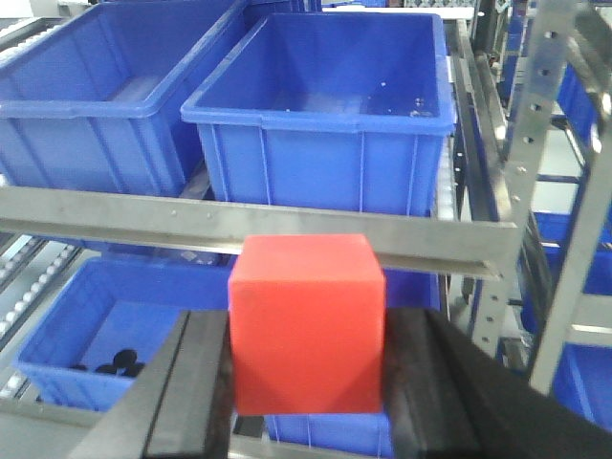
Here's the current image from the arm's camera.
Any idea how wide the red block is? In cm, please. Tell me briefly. Just about 3.4 centimetres.
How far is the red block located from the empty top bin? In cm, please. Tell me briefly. I get 56.6 centimetres.
